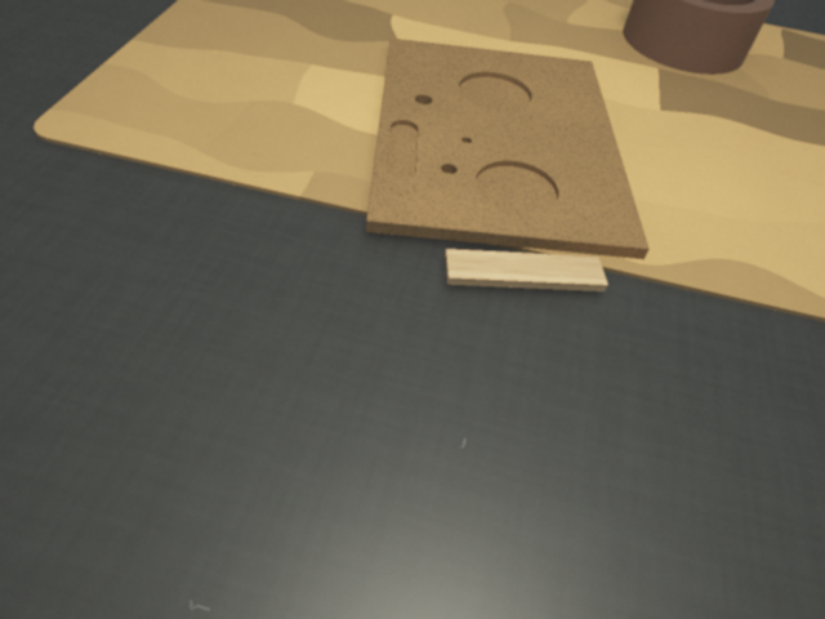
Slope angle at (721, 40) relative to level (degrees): 90
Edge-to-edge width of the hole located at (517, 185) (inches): 2
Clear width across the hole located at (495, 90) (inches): 2
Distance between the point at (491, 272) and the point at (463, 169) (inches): 3
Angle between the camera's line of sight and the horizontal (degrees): 48
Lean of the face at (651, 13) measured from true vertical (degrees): 0
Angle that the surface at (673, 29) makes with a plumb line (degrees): 0
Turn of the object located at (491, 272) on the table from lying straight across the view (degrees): 2
